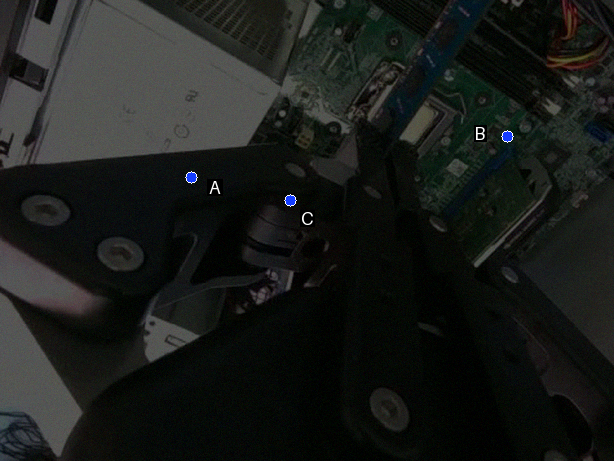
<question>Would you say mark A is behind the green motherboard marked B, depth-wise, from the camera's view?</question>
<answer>No.</answer>
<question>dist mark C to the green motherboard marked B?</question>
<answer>29.2 cm.</answer>
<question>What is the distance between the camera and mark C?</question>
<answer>11.0 cm.</answer>
